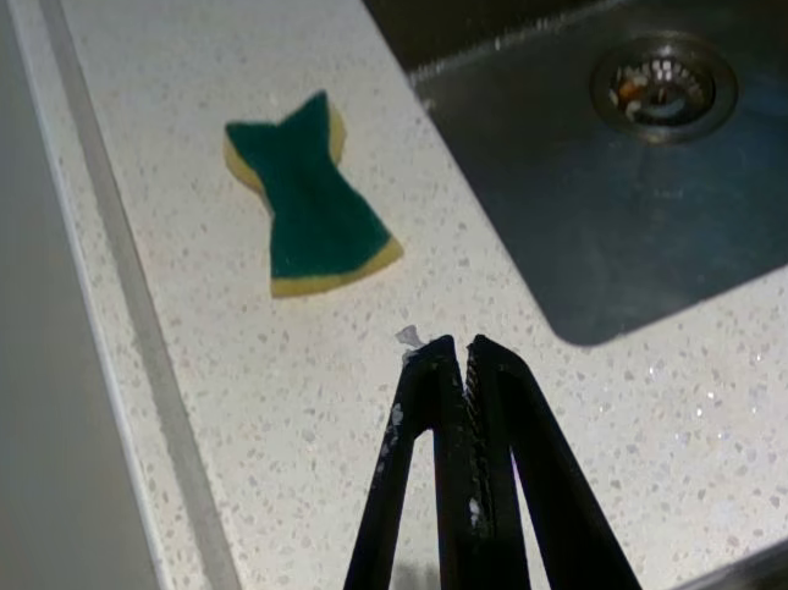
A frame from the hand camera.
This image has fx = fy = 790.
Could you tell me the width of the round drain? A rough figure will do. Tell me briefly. 116 millimetres
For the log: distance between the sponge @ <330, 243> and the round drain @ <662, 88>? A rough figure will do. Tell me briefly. Roughly 438 millimetres.
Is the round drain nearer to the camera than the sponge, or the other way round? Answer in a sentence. The sponge sits closer.
